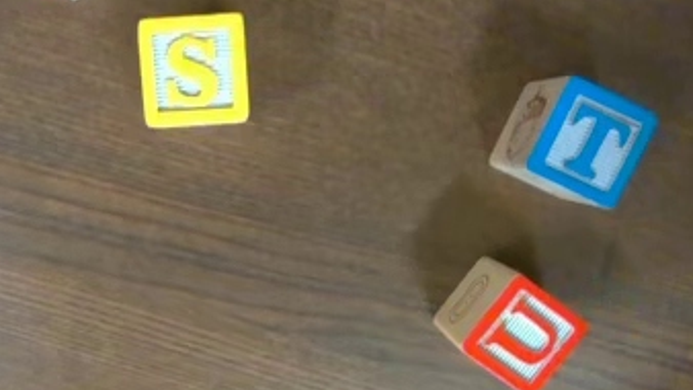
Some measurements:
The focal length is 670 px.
Quick check: the cube at [575, 136] wider than 1 inch?
(a) No
(b) Yes
(b) Yes
